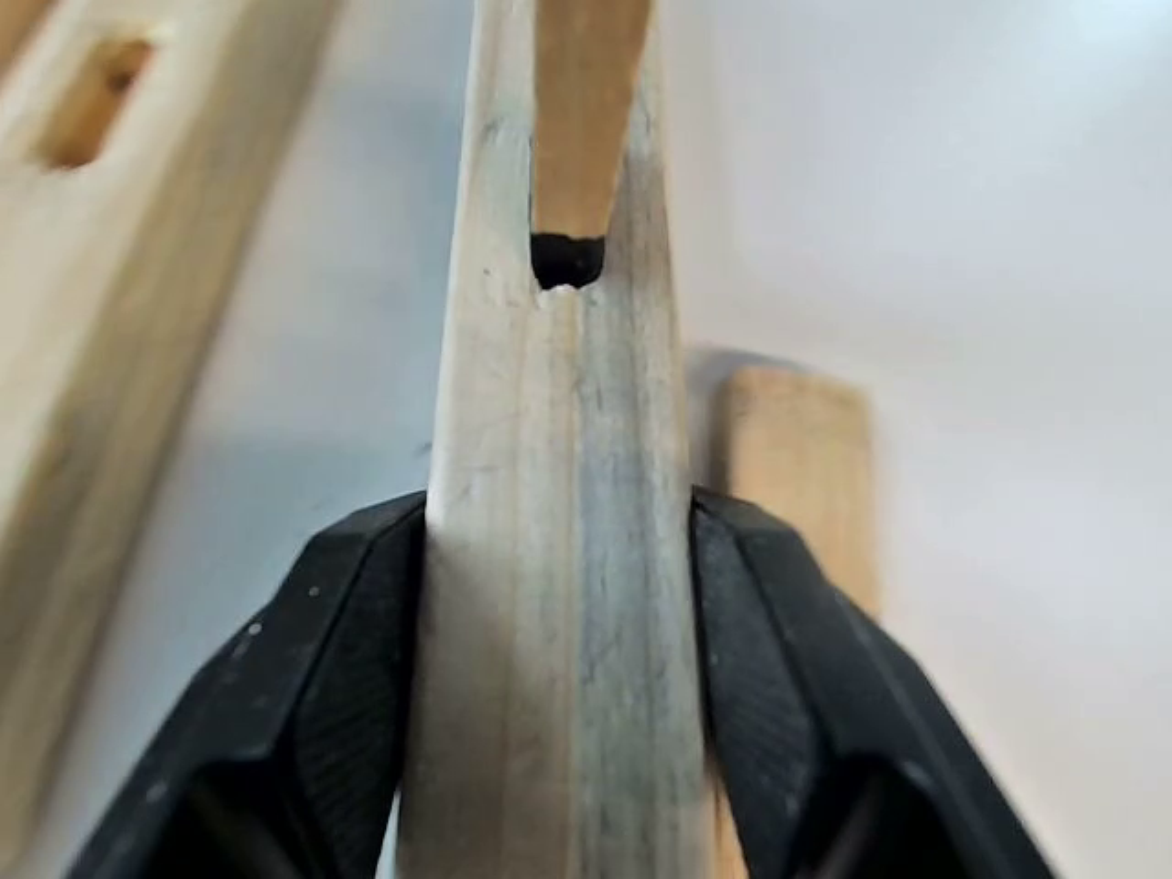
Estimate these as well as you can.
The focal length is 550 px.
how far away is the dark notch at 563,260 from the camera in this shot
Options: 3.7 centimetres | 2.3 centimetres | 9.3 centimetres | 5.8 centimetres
9.3 centimetres

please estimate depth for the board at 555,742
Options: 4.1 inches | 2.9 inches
2.9 inches

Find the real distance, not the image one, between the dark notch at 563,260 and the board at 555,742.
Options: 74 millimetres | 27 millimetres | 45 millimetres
74 millimetres

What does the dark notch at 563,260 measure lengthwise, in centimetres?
1.2 centimetres

